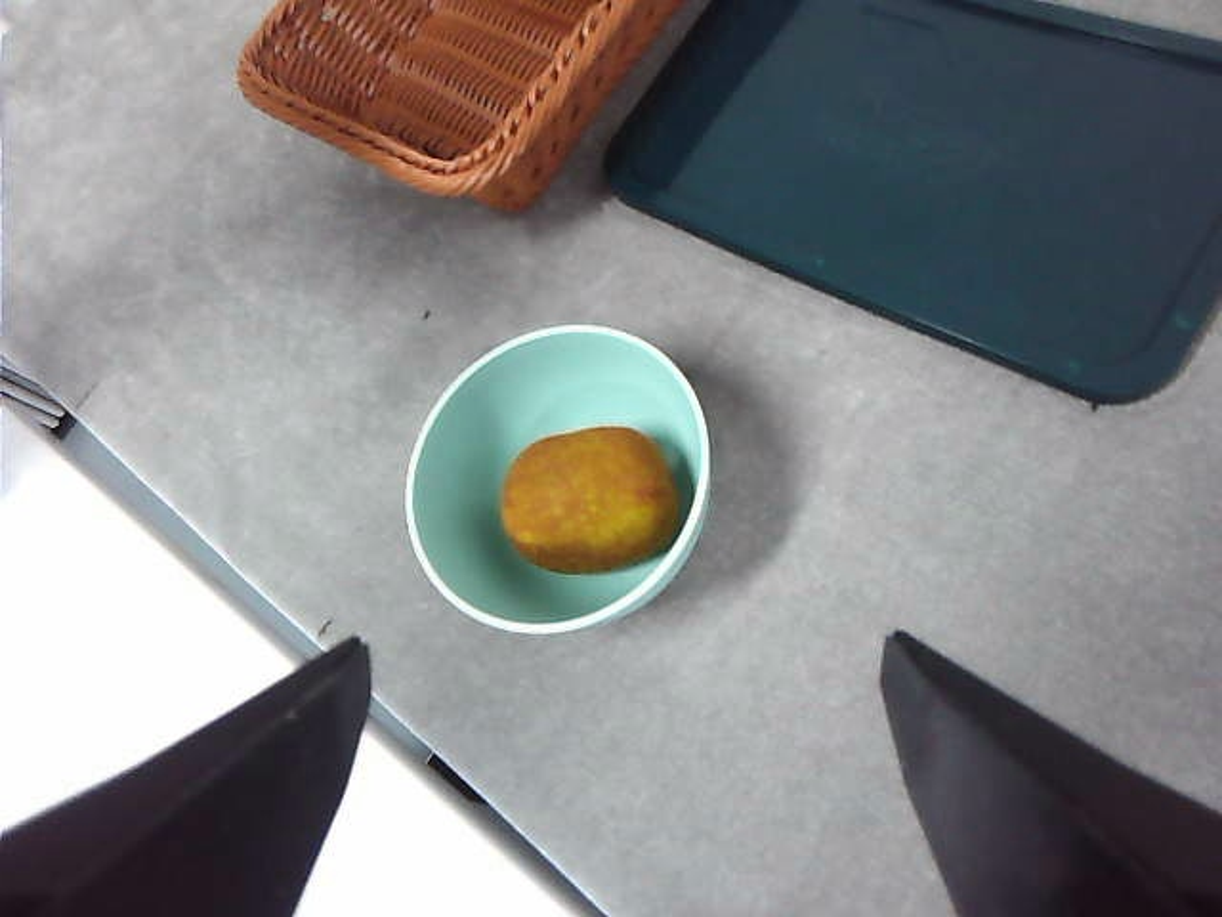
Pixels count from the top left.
Width-wise, the brownish-orange fruit at (587, 497) comes in at 0.07 meters.
The camera is separated from the bowl at (554, 381) by 0.37 meters.
The distance of the brownish-orange fruit at (587, 497) from the bowl at (554, 381) is about 0.07 meters.
